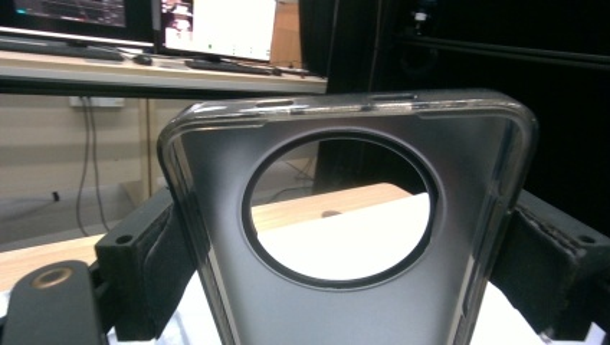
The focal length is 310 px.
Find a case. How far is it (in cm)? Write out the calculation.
Location: (461, 132)
Edge pixels: (184, 217), (507, 217)
Apparent size = 507 − 184 = 323 px
True size ≈ 7.7 cm
Distance from the camera = focal length × true size / apparent size = 310 × 7.7 / 323 = 7.4 cm
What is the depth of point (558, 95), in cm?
107.4
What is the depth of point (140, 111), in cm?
130.8
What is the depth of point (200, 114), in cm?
6.6
